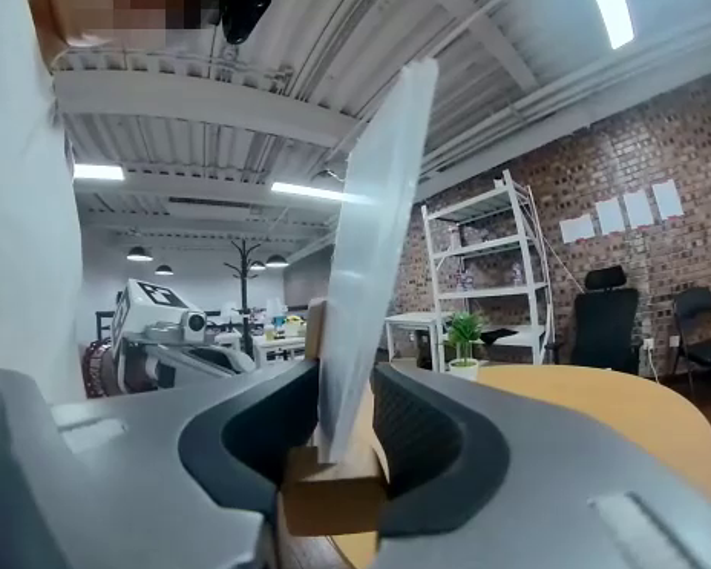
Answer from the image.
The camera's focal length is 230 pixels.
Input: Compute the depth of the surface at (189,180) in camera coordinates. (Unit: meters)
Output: It's about 2.827 meters away.
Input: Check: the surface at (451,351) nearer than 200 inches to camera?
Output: yes
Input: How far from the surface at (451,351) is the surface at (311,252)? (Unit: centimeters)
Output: roughly 356.5 centimeters
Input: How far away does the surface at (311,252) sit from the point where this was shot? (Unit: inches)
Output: About 202.5 inches.
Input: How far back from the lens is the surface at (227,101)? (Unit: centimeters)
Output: Roughly 145.1 centimeters from the viewpoint.
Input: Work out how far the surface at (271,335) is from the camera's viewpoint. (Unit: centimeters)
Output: Around 213.7 centimeters.
